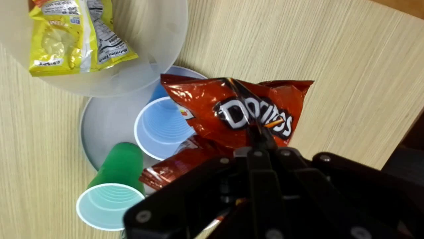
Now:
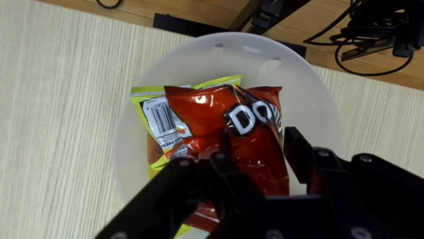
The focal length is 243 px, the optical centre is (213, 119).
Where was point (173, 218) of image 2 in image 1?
on the gripper
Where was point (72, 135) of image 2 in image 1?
out of view
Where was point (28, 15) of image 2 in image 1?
out of view
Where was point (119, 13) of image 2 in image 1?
out of view
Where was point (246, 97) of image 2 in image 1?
moved
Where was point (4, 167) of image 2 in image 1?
out of view
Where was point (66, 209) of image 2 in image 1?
out of view
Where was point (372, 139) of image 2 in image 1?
[267, 16]
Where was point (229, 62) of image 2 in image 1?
out of view
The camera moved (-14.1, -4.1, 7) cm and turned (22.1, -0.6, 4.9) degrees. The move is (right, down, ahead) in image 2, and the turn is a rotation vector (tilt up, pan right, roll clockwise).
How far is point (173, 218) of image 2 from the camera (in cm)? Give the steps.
Match in image 1: it moves with the camera, so can't triangulate
Depth ≈ 10.2 cm
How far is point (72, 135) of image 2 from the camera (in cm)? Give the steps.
Match in image 1: out of view, so can't triangulate
Depth ≈ 26.6 cm
